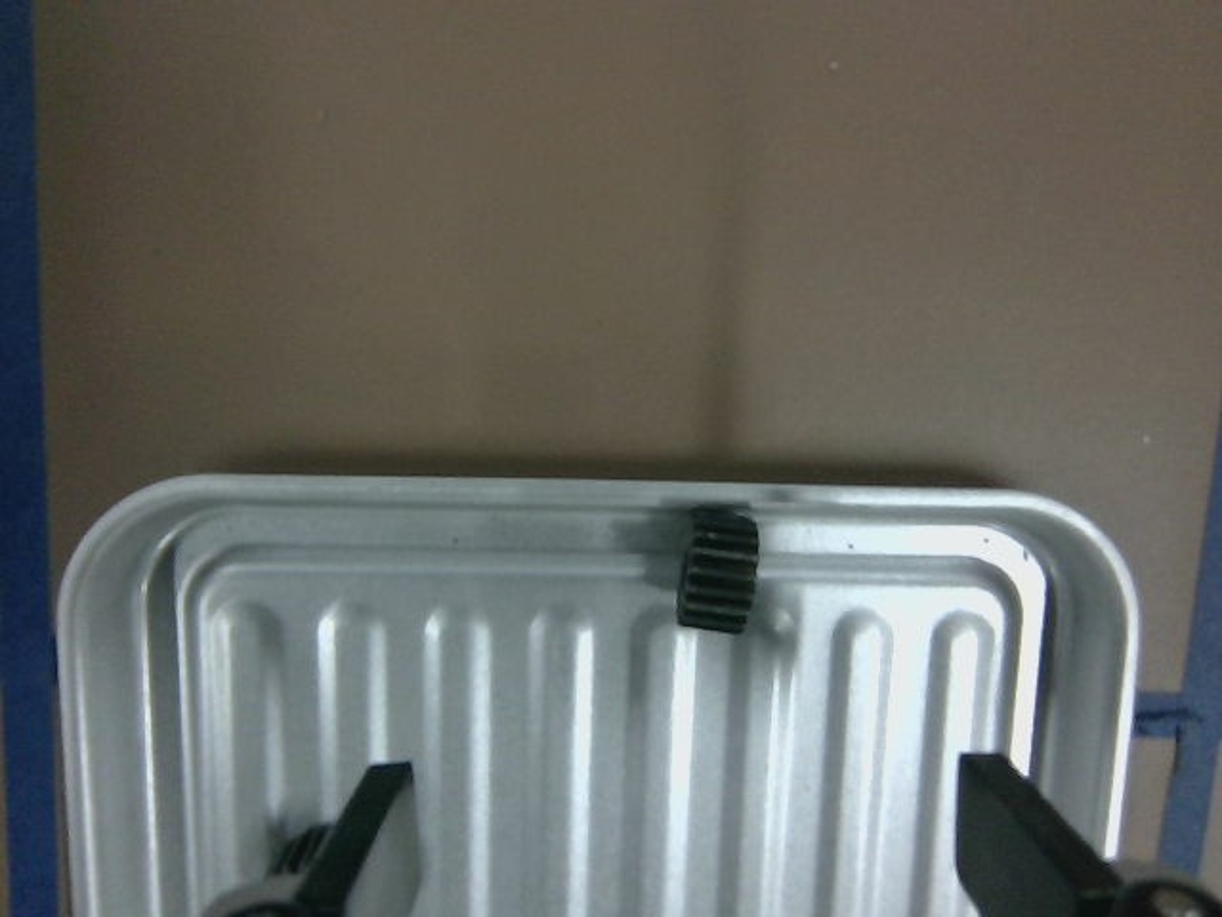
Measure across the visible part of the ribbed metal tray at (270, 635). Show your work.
Real size ≈ 20.6 cm
Edges: (63, 697), (1129, 697)
Size in pixels = 1129 - 63 = 1066 px
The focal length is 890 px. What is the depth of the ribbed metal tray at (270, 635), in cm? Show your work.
Depth = focal length × real size / size in pixels = 890 × 20.6 / 1066 = 17.2 cm
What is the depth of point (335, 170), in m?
0.165
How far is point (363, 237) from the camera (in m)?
0.167
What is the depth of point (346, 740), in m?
0.176
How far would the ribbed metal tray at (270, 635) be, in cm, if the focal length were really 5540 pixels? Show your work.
Depth = focal length × real size / size in pixels = 5540 × 20.6 / 1066 = 107.1 cm
